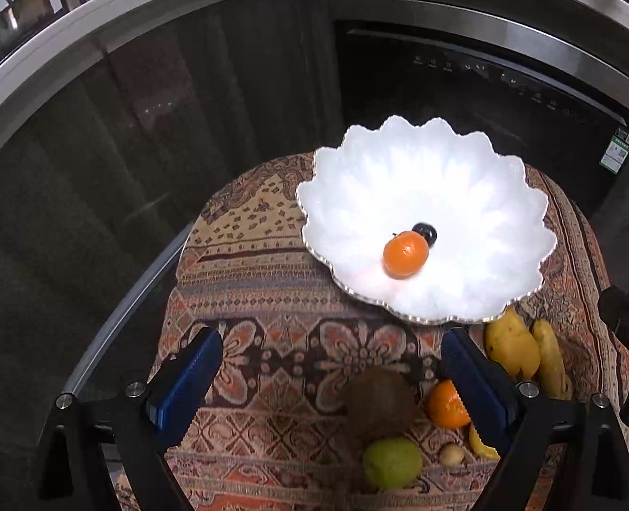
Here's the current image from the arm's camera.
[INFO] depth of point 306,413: 23.4 centimeters
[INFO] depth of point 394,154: 35.3 centimeters
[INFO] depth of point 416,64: 40.3 centimeters
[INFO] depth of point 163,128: 33.2 centimeters
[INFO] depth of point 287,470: 20.5 centimeters
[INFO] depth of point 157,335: 47.4 centimeters
